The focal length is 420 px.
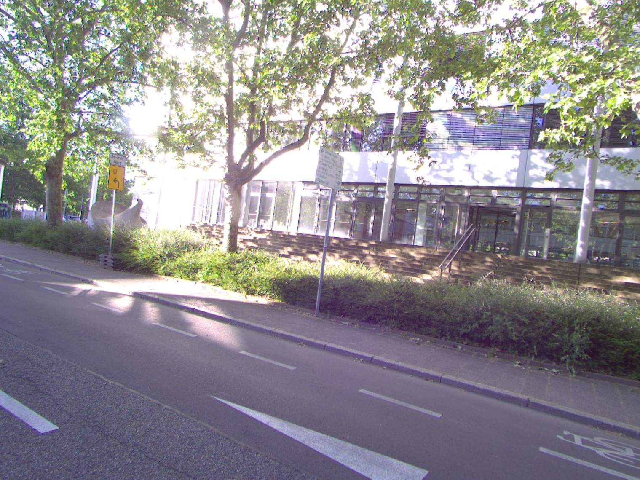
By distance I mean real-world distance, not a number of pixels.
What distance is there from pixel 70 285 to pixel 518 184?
18.2 meters

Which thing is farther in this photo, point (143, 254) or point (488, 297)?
point (143, 254)

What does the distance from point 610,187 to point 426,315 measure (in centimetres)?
1413

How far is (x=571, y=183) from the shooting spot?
18.2m

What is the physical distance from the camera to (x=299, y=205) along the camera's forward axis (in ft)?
88.0

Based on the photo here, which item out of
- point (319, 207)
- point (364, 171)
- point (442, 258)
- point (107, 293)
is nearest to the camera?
point (107, 293)

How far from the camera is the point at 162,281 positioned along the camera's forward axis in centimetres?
1185

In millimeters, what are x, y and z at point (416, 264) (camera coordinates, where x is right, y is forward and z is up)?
(3689, 15922, -909)

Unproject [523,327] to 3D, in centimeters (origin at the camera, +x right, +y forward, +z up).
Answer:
(368, 747, -151)

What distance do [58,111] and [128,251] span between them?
21.3 ft

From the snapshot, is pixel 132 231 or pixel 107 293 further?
pixel 132 231

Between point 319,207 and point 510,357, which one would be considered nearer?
point 510,357

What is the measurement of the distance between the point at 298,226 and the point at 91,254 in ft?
44.2

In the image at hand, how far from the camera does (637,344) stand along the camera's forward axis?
6455mm

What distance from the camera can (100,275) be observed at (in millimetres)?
11753

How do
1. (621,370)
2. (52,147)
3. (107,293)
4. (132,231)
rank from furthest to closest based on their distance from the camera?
(52,147) > (132,231) > (107,293) > (621,370)

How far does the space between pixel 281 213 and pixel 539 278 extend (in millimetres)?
25523

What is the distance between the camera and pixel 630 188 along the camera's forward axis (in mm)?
17132

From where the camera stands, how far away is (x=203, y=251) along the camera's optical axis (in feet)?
42.1

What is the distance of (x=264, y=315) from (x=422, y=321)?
3.31 meters

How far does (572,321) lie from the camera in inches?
273

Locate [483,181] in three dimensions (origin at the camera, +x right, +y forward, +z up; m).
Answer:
(7.85, 20.13, 2.71)

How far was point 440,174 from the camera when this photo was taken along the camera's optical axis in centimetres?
2123
